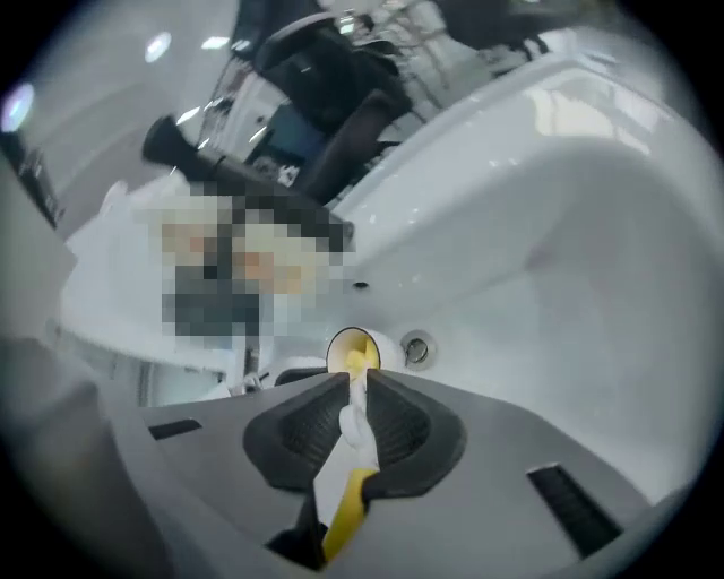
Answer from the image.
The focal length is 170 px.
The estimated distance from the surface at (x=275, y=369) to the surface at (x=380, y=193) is 275 millimetres.
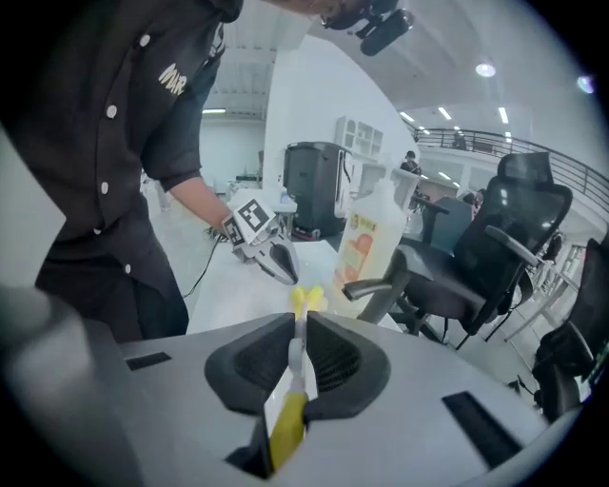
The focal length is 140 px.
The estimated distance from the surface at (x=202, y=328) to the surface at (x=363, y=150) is 3379 millimetres.
